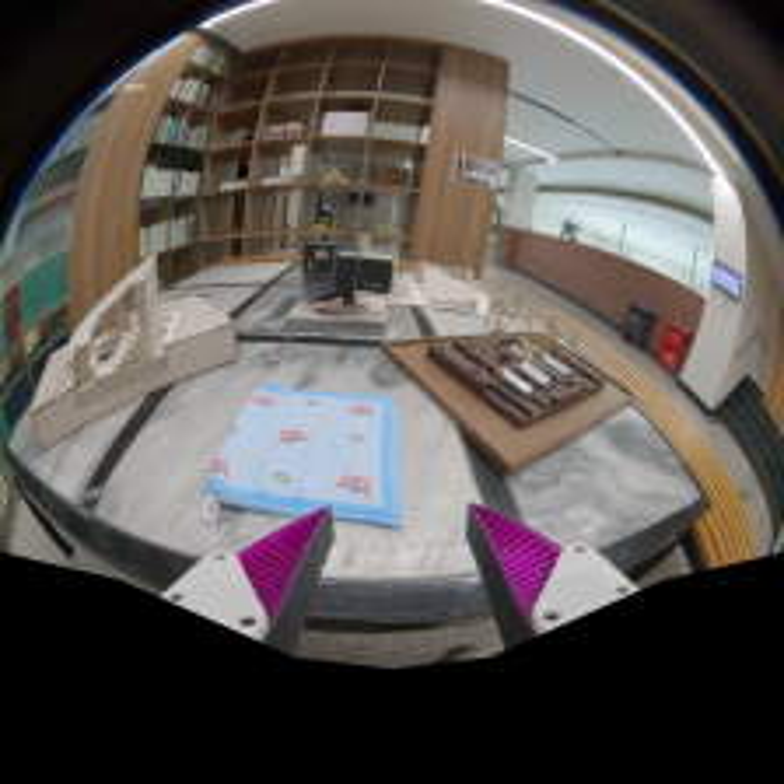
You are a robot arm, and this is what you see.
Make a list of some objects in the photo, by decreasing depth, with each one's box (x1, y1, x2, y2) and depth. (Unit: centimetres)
1. dark gray trash bin: [623, 301, 658, 350]; 279.1 cm
2. white storage box: [374, 122, 420, 144]; 219.4 cm
3. white architectural model: [416, 262, 486, 315]; 122.3 cm
4. black box: [301, 242, 346, 301]; 88.9 cm
5. black box: [336, 248, 399, 298]; 78.5 cm
6. brown architectural model: [427, 332, 606, 427]; 59.8 cm
7. brown wooden board: [385, 336, 630, 472]; 46.8 cm
8. light blue cloth: [206, 385, 402, 528]; 40.3 cm

